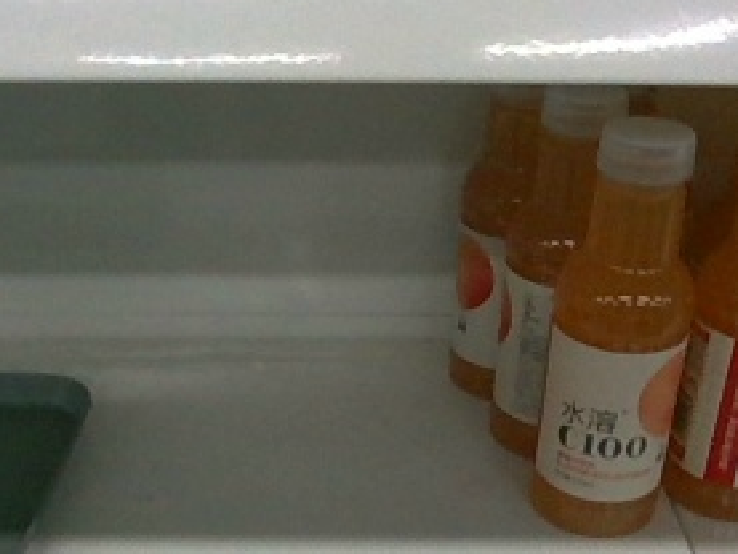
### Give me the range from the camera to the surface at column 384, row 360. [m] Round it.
About 0.67 m.

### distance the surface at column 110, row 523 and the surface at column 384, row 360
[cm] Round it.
approx 21 cm

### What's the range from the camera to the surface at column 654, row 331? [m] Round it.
Close to 0.48 m.

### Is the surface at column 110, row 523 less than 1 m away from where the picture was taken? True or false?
True.

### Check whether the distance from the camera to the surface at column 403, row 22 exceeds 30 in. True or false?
False.

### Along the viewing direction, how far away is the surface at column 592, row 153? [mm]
It's about 505 mm away.

